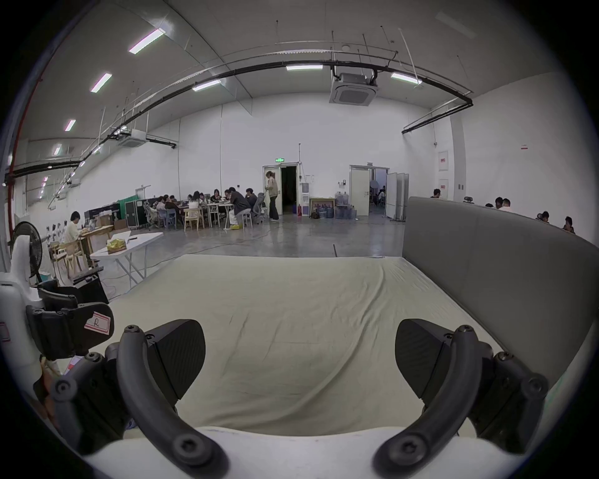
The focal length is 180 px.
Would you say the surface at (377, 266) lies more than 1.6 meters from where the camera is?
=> No
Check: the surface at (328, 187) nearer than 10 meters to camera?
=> Yes
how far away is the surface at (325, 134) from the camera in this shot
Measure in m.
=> 6.36
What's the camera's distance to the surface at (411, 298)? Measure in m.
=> 0.77
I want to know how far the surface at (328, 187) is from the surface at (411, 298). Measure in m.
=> 6.66
